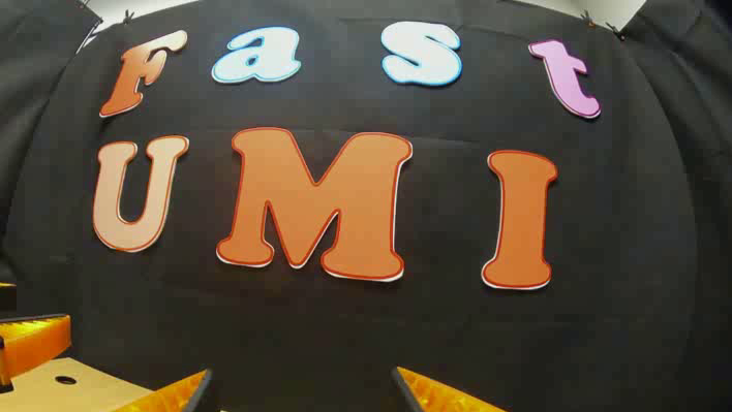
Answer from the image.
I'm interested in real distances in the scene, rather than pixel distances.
What is the Euclidean distance between the spot at (530, 386) and the spot at (152, 235)? No need to be exact.
Best guess: 94 centimetres.
Work out which of the spot at (192, 45) and the spot at (152, 235) is closer to the camera.
That would be the spot at (152, 235).
Distance of the spot at (292, 115) from the lens? No need to be exact.
Roughly 68 centimetres.
Please report the distance between the lens and the spot at (530, 386). No need to be exact.
Somewhere near 56 centimetres.
When you look at this photo, can you tell me which of the two, the spot at (509, 373) or the spot at (244, 104), is positioned farther away from the camera that took it?
It's the spot at (244, 104).
